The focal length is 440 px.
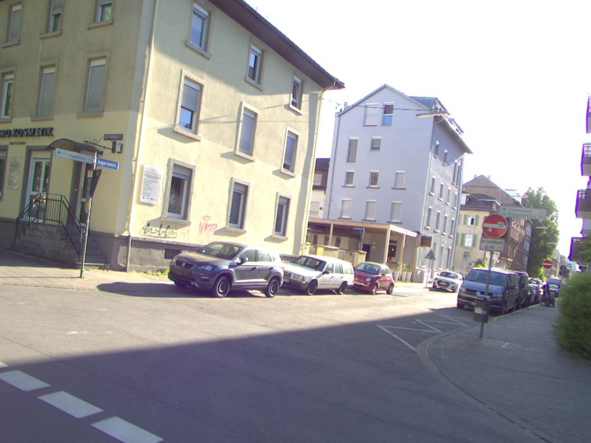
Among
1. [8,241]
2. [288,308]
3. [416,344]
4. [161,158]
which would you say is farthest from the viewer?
[8,241]

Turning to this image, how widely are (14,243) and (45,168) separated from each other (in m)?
3.19

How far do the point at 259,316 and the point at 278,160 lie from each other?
1164cm

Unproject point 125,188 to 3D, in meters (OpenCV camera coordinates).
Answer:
(-5.39, -1.01, 13.60)

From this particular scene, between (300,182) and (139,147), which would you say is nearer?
(139,147)

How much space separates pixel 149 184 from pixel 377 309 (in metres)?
8.83

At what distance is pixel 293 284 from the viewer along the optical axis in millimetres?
16946

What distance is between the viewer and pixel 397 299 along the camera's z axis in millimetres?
21786

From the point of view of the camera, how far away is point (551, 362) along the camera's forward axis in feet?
29.5

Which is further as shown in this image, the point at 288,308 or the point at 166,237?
the point at 166,237

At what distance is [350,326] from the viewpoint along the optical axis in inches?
418

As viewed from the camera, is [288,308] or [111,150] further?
[111,150]

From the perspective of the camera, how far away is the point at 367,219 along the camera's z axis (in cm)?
4105

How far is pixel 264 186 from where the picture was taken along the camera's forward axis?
19684 millimetres

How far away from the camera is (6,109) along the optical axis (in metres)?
17.3

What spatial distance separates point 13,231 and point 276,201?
10.9m

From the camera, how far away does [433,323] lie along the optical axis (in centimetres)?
1407

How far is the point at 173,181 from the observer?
1813cm

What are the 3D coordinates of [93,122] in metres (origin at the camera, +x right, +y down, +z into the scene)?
(-6.71, -3.17, 14.31)

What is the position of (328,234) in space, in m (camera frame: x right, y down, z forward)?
(2.85, 1.18, 39.05)

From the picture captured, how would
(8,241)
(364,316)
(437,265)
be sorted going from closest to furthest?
(364,316) < (8,241) < (437,265)

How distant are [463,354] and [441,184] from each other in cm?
3578

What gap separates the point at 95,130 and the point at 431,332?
1193 cm
